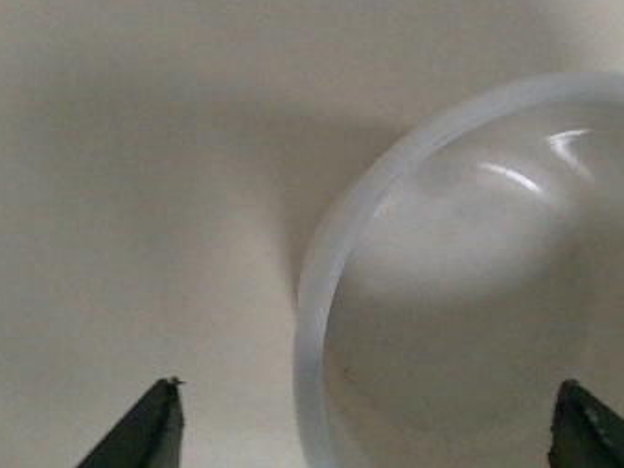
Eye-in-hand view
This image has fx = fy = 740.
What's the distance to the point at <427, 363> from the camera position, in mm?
197
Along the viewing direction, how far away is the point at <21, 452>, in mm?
191
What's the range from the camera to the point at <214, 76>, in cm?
19.2
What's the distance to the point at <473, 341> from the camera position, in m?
0.198
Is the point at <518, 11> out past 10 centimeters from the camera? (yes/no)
yes
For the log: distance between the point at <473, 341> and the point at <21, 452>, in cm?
12.4
